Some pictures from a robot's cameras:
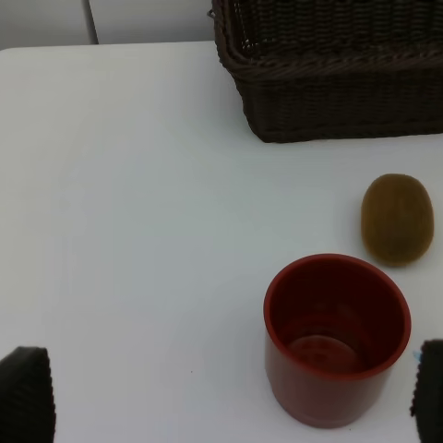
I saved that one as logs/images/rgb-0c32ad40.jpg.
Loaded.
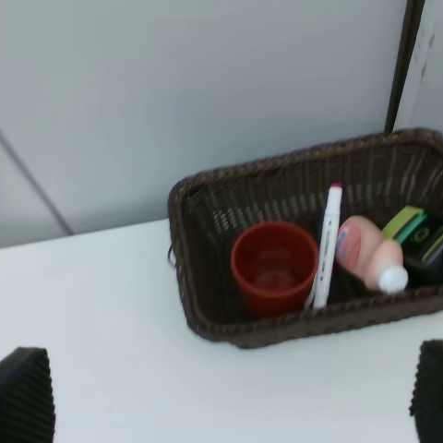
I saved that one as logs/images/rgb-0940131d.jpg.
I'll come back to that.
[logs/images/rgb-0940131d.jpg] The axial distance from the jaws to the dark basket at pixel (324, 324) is 315 millimeters.
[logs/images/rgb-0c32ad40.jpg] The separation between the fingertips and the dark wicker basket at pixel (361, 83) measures 402 millimeters.
